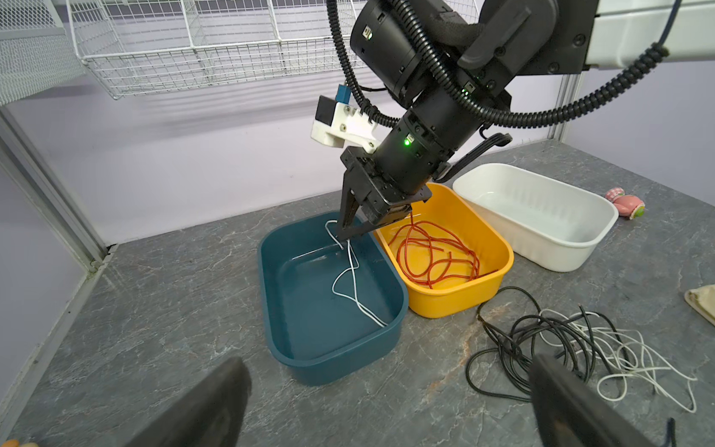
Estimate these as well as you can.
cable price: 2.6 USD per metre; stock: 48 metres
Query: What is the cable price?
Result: The cable price is 2.6 USD per metre.
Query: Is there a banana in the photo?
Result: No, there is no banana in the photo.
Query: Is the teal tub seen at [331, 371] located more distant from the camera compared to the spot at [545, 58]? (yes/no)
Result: Yes.
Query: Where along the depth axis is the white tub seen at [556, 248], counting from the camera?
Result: 15.3 in.
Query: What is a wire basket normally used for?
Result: A wire basket is normally used for storing or carrying things.
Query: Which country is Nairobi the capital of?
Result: Nairobi is the capital of Kenya.
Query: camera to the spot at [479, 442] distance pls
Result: 11.0 in.
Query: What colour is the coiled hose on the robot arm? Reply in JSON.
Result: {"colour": "black"}
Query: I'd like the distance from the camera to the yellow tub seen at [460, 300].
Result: 14.2 in.
